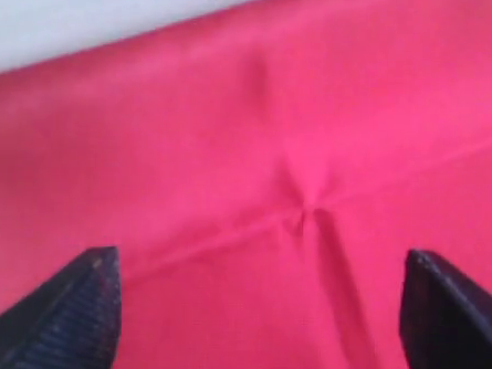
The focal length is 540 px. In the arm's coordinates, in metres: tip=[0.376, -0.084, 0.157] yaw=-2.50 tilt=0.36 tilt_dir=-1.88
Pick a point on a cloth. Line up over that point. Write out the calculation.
Cloth: at (285, 123)
Where the gripper would land: (165, 155)
Error right in the image ~ 0.067 m
Error up in the image ~ 0.015 m
Image right, in the arm's axes = (cos(yaw), sin(yaw)) = (cos(-2.50), sin(-2.50)) = (-0.801, -0.598)
Image up, in the arm's axes = (-sin(yaw), cos(yaw)) = (0.598, -0.801)
Move = error right * image right + error up * image up = 0.067 * (-0.801, -0.598) + 0.015 * (0.598, -0.801) = (-0.045, -0.052) m
Goal = tip + move = (0.376, -0.084) + (-0.045, -0.052) = (0.331, -0.136) m
Distance to move = sqrt((-0.045)**2 + (-0.052)**2) = 0.069 m
Lined up before moving (within 0.02 m)? 0.069 >= 0.02, so no
